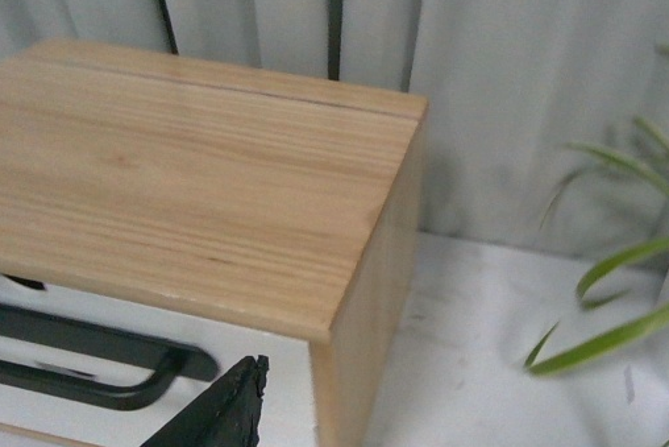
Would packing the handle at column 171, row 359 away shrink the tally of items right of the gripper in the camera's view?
No.

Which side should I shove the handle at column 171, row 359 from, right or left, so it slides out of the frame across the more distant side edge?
Left.

